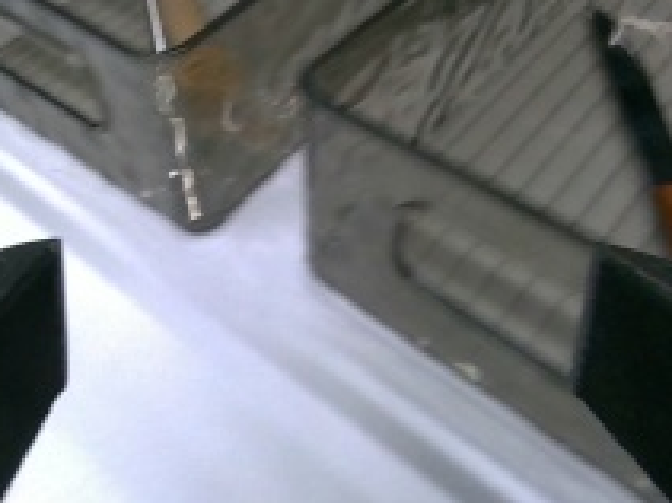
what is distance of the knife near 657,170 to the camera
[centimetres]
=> About 24.7 cm.
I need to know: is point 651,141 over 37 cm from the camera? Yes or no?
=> No.
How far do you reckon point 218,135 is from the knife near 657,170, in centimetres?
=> About 14.9 cm.
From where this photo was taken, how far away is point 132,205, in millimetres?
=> About 239 mm.
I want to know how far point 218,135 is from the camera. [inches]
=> About 8.2 in.
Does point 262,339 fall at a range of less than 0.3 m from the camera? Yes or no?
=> Yes.
